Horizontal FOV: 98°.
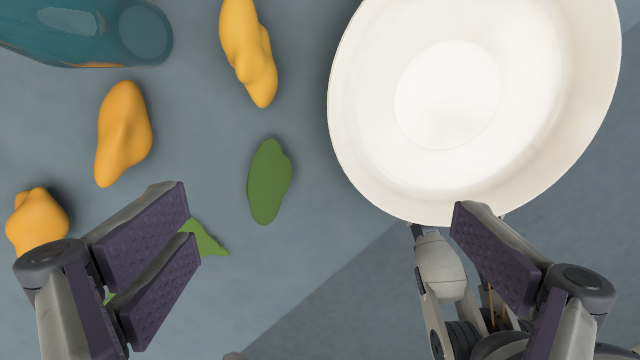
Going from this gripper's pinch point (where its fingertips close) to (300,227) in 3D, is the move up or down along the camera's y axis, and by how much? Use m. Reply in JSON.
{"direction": "down", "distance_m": 0.043}

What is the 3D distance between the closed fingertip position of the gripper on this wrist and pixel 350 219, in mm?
239

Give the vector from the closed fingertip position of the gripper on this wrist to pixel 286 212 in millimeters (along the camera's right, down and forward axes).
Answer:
(-44, 23, 229)

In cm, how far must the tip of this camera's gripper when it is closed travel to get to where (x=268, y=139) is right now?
20.1

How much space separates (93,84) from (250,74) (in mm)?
181

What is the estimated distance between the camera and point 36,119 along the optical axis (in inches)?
12.37

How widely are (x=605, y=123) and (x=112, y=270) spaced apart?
5.092ft

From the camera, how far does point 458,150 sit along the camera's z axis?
0.32 metres

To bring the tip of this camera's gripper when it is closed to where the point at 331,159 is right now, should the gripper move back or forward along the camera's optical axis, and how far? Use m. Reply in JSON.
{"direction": "forward", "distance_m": 0.202}

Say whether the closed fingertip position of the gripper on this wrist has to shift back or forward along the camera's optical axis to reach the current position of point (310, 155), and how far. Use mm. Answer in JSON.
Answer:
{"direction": "forward", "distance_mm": 200}

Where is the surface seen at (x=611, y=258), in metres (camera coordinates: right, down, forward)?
(1.377, 0.371, 1.324)

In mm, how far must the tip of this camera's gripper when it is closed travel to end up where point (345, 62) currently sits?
179

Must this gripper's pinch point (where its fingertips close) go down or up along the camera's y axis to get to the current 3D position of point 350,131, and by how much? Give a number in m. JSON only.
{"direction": "up", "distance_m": 0.070}

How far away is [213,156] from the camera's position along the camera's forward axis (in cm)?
33.2

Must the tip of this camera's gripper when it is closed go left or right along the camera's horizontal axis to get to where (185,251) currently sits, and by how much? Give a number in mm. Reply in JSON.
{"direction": "left", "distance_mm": 60}

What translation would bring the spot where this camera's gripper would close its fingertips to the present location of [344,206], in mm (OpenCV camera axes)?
(30, 15, 226)

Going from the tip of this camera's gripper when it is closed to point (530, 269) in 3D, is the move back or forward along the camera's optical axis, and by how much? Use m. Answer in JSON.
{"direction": "back", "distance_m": 0.047}

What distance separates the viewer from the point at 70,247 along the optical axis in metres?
0.08

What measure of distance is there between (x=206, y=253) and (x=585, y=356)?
0.38 metres

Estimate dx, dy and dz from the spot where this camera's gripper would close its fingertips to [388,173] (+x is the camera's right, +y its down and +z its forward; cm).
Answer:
(7.7, -2.7, 18.9)
